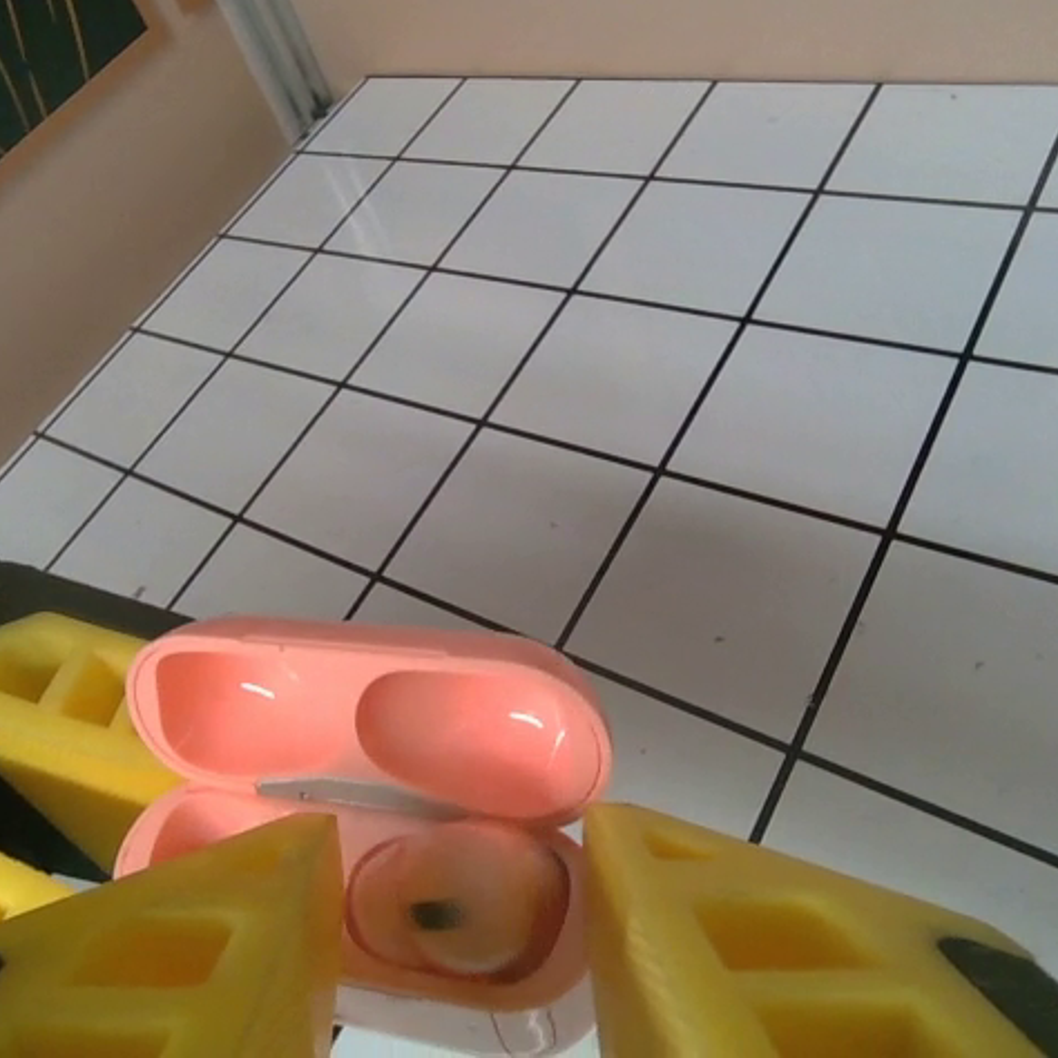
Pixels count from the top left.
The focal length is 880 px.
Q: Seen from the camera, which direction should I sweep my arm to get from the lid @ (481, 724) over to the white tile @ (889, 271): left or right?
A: right
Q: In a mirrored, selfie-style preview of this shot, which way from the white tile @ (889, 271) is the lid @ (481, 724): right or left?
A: right
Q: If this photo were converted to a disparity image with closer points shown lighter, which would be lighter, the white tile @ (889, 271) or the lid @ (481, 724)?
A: the lid
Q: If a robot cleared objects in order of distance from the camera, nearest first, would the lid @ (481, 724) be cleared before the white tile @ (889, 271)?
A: yes
